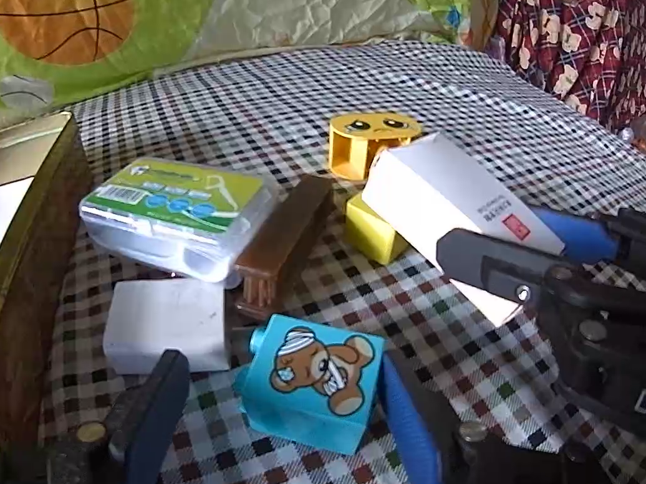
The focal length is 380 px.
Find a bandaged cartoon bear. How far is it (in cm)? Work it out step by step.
Pixel: (303, 361)
Edges: (275, 358), (359, 378)
Span in pixels = √((359 − 275)² + (378 − 358)²) = 86 px
True span ≈ 2.6 cm
Depth = focal length × true span / span in pixels = 380 × 2.6 / 86 = 11.5 cm
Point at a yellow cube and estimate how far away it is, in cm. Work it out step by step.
Pixel: (366, 229)
Edges: (345, 208), (394, 258)
Span in pixels = √((394 − 345)² + (258 − 208)²) = 70 px
True span ≈ 3.3 cm
Depth = focal length × true span / span in pixels = 380 × 3.3 / 70 = 17.9 cm
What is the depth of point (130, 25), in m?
0.328
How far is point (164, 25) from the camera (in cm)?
34.7
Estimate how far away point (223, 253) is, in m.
0.134
